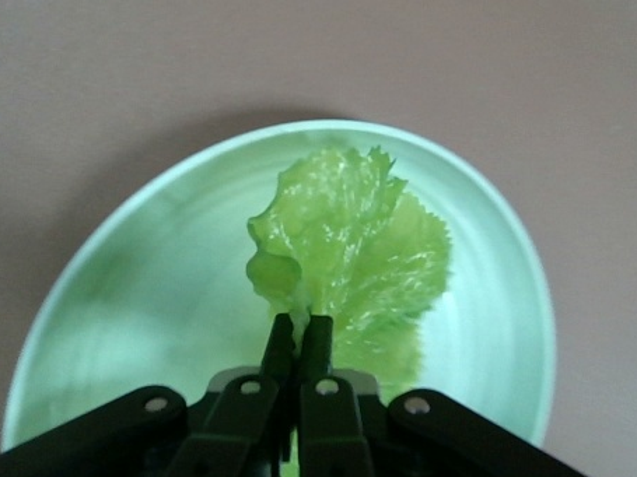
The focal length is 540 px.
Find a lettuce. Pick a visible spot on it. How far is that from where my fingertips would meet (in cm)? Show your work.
Where the fingertips would meet: pixel (302, 367), depth ≈ 16.4 cm
Lettuce: pixel (353, 255), depth ≈ 18.3 cm
Forward = object depth - fingertip depth = 18.3 - 16.4 = 1.9 cm
Right of the fingertips ≈ 1.6 cm
Down from the fingertips ≈ -3.1 cm
Total distance = sqrt(forward^2 + right^2 + down^2) = sqrt(1.9^2 + 1.6^2 + (-3.1)^2) = 4.0 cm
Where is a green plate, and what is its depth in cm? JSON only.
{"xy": [136, 295], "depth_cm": 17.6}
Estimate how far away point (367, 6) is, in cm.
21.3
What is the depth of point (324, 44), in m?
0.207
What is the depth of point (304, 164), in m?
0.183
